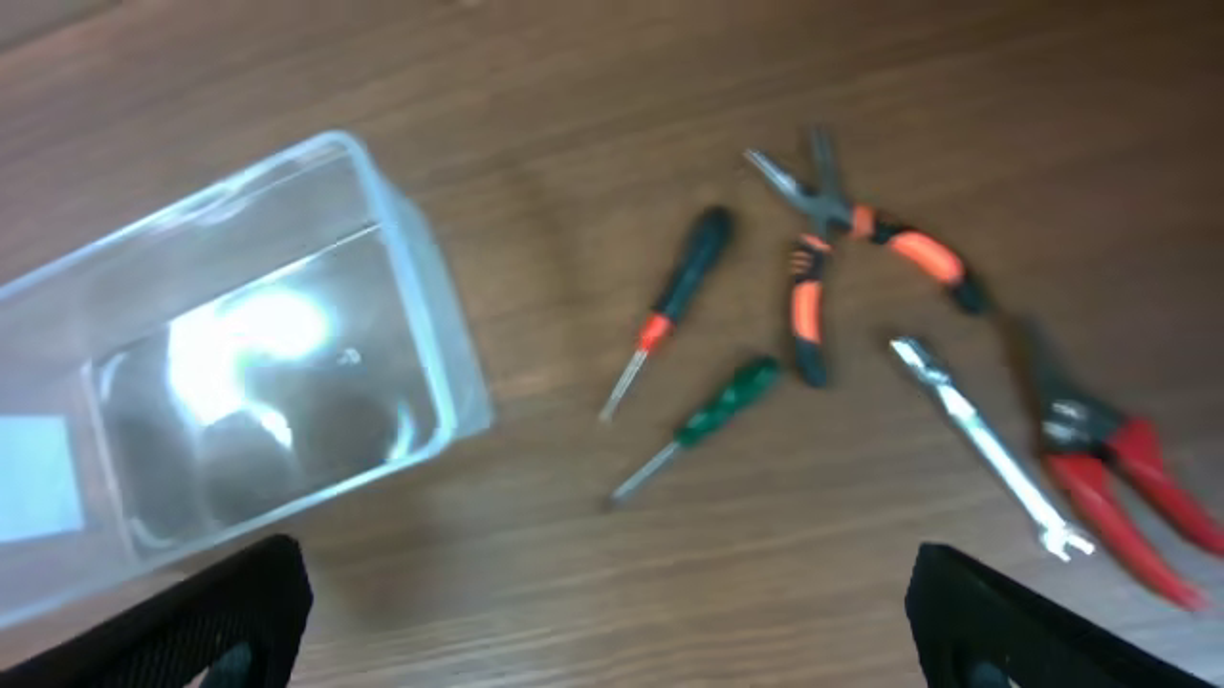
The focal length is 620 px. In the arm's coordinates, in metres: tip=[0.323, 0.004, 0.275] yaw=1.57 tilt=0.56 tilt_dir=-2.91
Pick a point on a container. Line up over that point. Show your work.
Container: at (240, 369)
Spot straight below the gripper: (674, 453)
Error right in the image ≈ -0.304 m
Error up in the image ≈ 0.053 m
Image right, in the arm's axes = (cos(yaw), sin(yaw)) = (cos(1.57), sin(1.57)) = (0.001, 1.000)
Image up, in the arm's axes = (-sin(yaw), cos(yaw)) = (-1.000, 0.001)
Move = error right × image right + error up × image up = -0.304 × (0.001, 1.000) + 0.053 × (-1.000, 0.001) = (-0.053, -0.304) m
Target = tip + move = (0.323, 0.004) + (-0.053, -0.304) = (0.270, -0.300) m
Distance to move = √((-0.053)² + (-0.304)²) = 0.309 m
Lined up already (within 0.02 m)? 0.309 ≥ 0.02, so no
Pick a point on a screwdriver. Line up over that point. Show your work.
Screwdriver: at (754, 379)
Spot straight below the gripper: (674, 453)
Error right in the image ≈ 0.047 m
Error up in the image ≈ 0.045 m
Image right, in the arm's axes = (cos(yaw), sin(yaw)) = (cos(1.57), sin(1.57)) = (0.001, 1.000)
Image up, in the arm's axes = (-sin(yaw), cos(yaw)) = (-1.000, 0.001)
Move = error right × image right + error up × image up = 0.047 × (0.001, 1.000) + 0.045 × (-1.000, 0.001) = (-0.045, 0.047) m
Target = tip + move = (0.323, 0.004) + (-0.045, 0.047) = (0.278, 0.051) m
Distance to move = √((-0.045)² + 0.047²) = 0.065 m
Lined up already (within 0.02 m)? 0.065 ≥ 0.02, so no
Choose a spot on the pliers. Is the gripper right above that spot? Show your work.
Pliers: at (1098, 440)
Spot straight below the gripper: (674, 453)
Error right in the image ≈ 0.230 m
Error up in the image ≈ 0.012 m
Image right, in the arm's axes = (cos(yaw), sin(yaw)) = (cos(1.57), sin(1.57)) = (0.001, 1.000)
Image up, in the arm's axes = (-sin(yaw), cos(yaw)) = (-1.000, 0.001)
Move = error right × image right + error up × image up = 0.230 × (0.001, 1.000) + 0.012 × (-1.000, 0.001) = (-0.012, 0.230) m
Target = tip + move = (0.323, 0.004) + (-0.012, 0.230) = (0.311, 0.234) m
Distance to move = √((-0.012)² + 0.230²) = 0.230 m
Lined up (within 0.02 m)? 0.230 ≥ 0.02, so no
